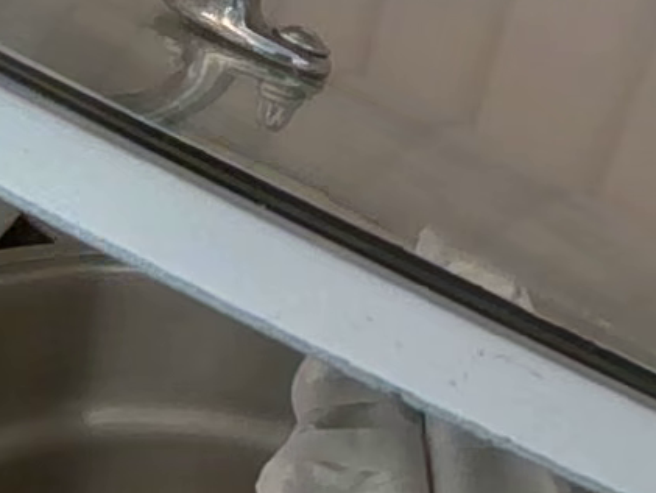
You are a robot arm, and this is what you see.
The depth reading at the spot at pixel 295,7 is twenty-two inches.
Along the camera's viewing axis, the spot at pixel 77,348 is fifteen inches out.
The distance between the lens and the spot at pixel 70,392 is fifteen inches.
